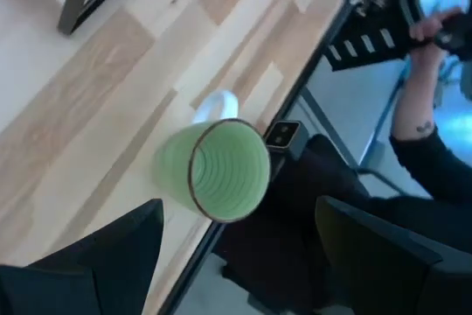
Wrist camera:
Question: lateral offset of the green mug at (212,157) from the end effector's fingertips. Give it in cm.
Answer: Left: 1.1cm

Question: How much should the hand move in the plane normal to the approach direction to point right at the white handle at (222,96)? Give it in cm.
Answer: Left: 0.1cm and up: 2.1cm

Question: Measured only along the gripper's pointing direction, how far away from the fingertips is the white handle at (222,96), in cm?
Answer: 17.6cm

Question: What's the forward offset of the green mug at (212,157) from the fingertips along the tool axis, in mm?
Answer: 199mm

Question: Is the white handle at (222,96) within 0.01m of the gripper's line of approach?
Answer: No

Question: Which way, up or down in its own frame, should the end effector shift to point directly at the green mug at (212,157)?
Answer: Down

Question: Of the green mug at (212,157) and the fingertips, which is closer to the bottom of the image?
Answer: The fingertips

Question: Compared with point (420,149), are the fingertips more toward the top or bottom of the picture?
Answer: Bottom

